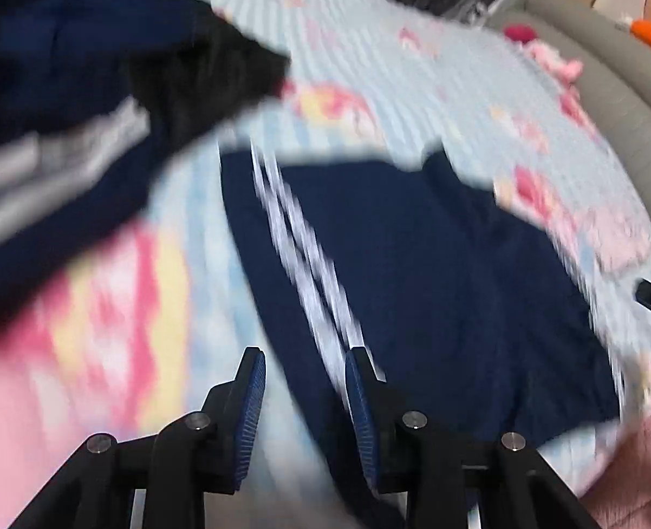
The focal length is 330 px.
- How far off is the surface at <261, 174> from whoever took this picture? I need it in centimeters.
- The camera is 22.4 cm from the surface at <261, 174>.
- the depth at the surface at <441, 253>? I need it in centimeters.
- The camera is 23.6 cm from the surface at <441, 253>.
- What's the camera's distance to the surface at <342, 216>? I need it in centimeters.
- Close to 22.1 cm.
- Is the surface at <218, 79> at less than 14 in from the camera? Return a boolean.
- True
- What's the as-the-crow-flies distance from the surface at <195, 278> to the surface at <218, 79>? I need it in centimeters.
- Straight line: 20.2 cm.
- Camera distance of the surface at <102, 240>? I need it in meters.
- I'd estimate 0.149 m.
